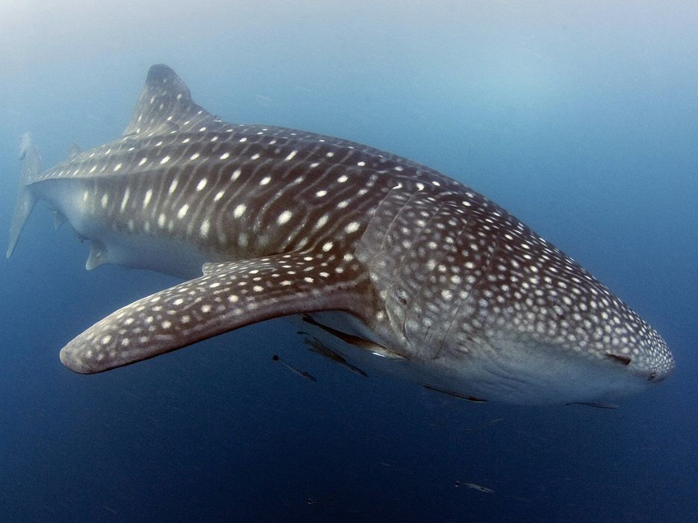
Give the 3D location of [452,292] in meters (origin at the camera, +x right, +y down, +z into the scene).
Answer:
(0.61, 0.18, 2.47)

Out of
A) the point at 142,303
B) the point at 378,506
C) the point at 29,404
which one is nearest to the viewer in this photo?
the point at 142,303

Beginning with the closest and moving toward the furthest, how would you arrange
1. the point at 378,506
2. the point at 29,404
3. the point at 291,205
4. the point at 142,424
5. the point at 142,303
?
the point at 142,303 → the point at 291,205 → the point at 378,506 → the point at 142,424 → the point at 29,404

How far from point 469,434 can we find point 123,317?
17.2 ft

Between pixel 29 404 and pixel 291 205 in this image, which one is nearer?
pixel 291 205

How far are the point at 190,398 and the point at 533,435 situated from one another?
5.38 metres

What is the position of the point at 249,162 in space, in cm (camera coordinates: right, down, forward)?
(-80, -81, 361)

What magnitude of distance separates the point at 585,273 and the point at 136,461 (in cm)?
715

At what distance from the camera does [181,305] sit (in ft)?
7.53

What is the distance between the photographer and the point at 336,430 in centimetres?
621

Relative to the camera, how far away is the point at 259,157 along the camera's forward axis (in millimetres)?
3606

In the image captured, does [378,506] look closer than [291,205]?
No

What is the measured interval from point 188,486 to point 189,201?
4751 mm

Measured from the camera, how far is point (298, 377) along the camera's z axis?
21.7 feet

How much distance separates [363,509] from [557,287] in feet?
15.1

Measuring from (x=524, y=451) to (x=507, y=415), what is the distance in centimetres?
73

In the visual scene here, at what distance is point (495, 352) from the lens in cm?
239

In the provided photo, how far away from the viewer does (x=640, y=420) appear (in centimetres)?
692

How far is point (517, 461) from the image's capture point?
241 inches

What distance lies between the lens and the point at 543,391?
2.54 m

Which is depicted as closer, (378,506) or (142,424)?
(378,506)

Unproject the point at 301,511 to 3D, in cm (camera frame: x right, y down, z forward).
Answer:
(-60, 332, 577)

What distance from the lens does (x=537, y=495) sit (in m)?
6.08
